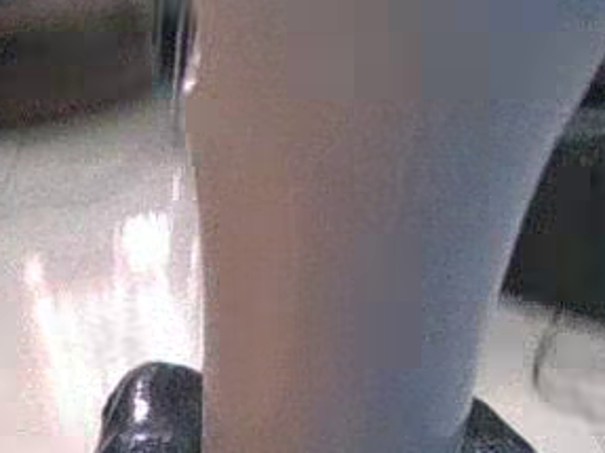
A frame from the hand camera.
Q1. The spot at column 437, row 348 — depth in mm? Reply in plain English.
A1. The spot at column 437, row 348 lies at roughly 59 millimetres from the camera.

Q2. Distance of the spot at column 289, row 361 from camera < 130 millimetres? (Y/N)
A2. Y

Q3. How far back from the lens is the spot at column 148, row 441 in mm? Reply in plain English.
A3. The distance between the camera and the spot at column 148, row 441 comes out to 66 millimetres.

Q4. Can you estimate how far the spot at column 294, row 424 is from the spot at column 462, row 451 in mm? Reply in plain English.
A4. Taking depth into account, the spot at column 462, row 451 and the spot at column 294, row 424 are 20 millimetres apart.

